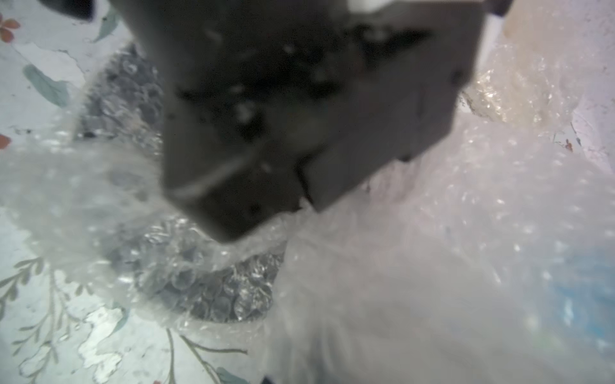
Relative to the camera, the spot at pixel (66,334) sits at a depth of 10 cm.
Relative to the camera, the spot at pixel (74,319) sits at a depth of 10 cm.
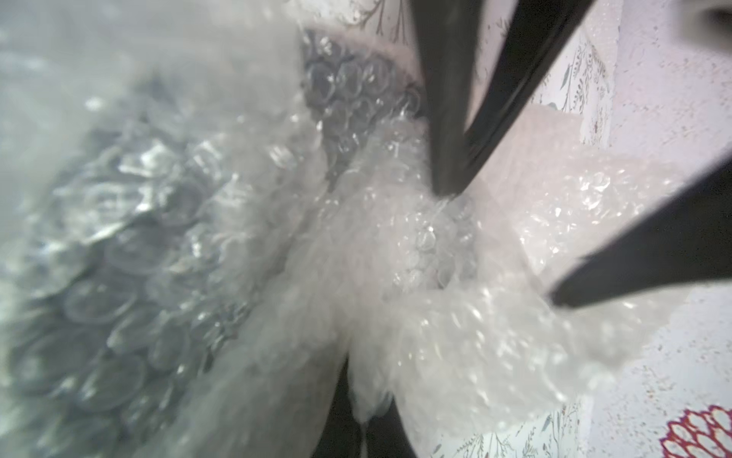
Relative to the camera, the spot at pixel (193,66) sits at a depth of 7 cm.
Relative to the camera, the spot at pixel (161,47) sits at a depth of 6 cm.
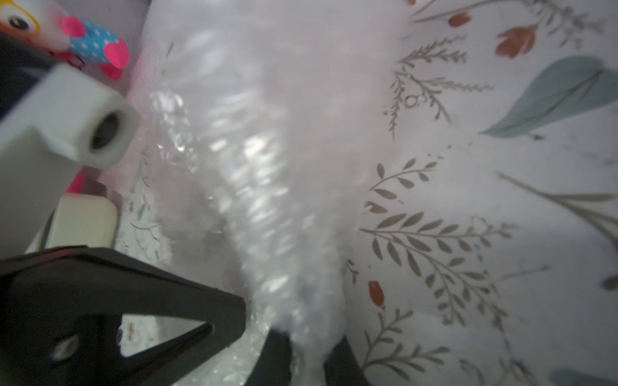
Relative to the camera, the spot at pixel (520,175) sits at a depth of 7 cm.
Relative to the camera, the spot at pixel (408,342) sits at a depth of 8 cm.
